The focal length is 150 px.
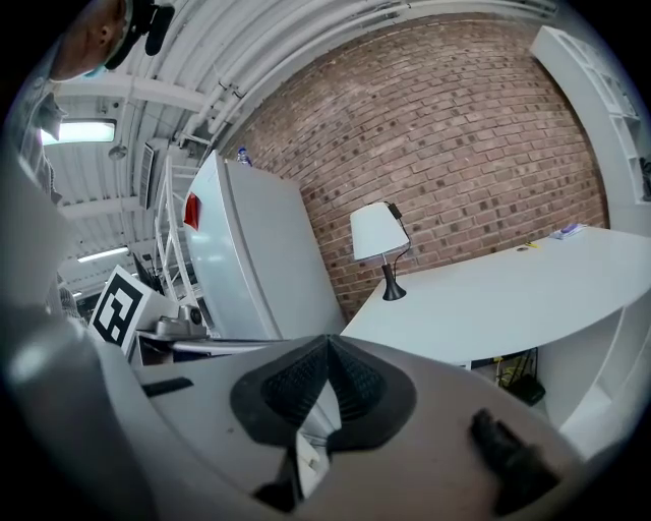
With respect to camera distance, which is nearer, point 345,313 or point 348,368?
point 348,368

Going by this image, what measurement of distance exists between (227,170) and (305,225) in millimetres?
512

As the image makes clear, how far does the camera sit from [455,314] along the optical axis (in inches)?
12.79

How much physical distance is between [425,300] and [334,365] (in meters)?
0.496

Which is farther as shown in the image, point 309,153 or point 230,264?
point 309,153

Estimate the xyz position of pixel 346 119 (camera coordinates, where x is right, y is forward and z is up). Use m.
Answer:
(0.115, 0.780, 0.868)

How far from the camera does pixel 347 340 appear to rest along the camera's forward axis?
0.100 metres

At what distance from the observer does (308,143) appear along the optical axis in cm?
92.6

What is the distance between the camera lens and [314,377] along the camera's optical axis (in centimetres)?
8.7

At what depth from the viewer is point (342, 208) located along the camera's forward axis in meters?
0.917

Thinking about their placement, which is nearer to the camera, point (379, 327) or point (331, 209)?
point (379, 327)

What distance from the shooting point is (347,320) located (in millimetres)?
1043

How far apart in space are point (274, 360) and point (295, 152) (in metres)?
1.244

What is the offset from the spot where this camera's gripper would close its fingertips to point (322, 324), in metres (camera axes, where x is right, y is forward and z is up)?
(-0.021, 0.671, -0.313)

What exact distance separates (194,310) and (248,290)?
14.76 inches

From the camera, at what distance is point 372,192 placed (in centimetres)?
82.0

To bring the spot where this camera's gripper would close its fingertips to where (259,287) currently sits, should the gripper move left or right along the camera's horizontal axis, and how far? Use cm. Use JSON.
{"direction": "left", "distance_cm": 23.7}

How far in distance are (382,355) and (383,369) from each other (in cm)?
1.5

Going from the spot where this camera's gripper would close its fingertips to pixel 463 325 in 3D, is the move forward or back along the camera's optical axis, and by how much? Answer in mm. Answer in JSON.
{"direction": "forward", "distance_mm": 169}

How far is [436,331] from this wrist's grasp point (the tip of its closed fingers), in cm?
36.2

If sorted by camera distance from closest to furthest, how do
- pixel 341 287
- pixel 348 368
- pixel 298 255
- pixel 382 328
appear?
1. pixel 348 368
2. pixel 382 328
3. pixel 298 255
4. pixel 341 287

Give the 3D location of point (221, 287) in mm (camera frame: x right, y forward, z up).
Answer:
(-449, 560, -133)

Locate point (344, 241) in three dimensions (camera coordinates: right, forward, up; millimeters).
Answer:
(101, 953, 89)

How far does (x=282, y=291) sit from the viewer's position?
602 millimetres

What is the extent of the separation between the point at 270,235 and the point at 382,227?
0.454 m

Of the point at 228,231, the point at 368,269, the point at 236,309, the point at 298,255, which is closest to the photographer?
the point at 228,231

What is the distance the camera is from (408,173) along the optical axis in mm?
712
